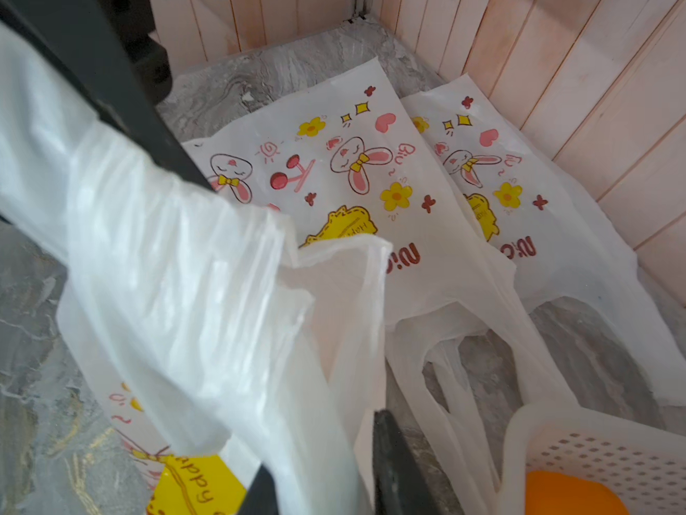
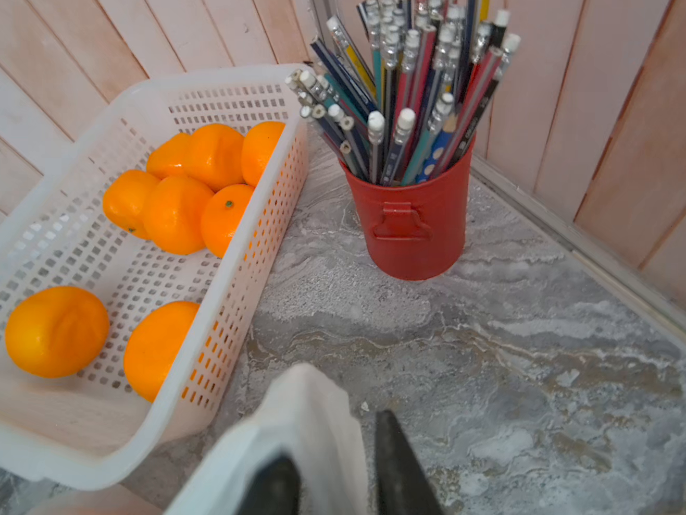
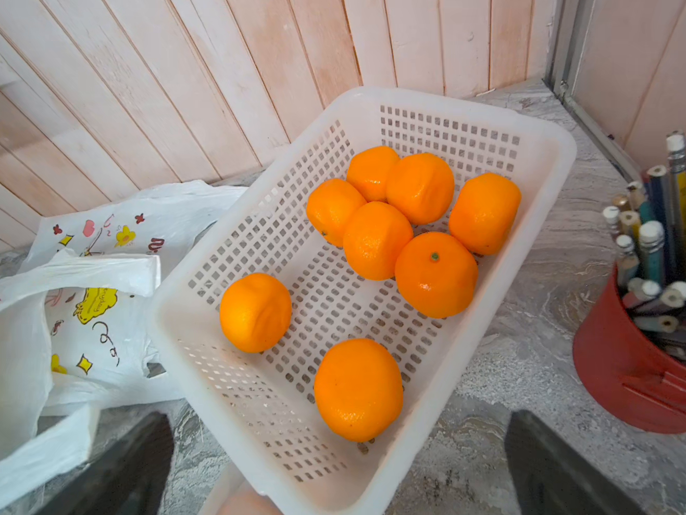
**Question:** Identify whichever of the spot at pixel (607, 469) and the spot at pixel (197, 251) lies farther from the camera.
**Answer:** spot at pixel (197, 251)

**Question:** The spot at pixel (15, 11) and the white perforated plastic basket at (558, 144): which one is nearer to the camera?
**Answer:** white perforated plastic basket at (558, 144)

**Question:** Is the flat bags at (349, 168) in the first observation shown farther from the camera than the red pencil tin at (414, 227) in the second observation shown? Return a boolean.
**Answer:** true

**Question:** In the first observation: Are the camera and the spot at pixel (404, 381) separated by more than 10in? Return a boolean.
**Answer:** true

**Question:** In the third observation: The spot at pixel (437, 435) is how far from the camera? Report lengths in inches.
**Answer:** 12.0

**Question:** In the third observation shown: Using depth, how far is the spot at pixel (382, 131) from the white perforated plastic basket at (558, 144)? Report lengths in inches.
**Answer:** 7.9

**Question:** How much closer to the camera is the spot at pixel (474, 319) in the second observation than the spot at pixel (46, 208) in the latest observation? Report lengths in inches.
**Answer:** 14.2

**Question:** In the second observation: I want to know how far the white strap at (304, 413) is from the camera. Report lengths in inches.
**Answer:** 3.9

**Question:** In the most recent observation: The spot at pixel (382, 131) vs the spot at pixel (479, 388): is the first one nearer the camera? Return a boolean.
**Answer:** false

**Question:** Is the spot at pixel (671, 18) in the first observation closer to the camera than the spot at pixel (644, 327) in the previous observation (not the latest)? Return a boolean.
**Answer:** false

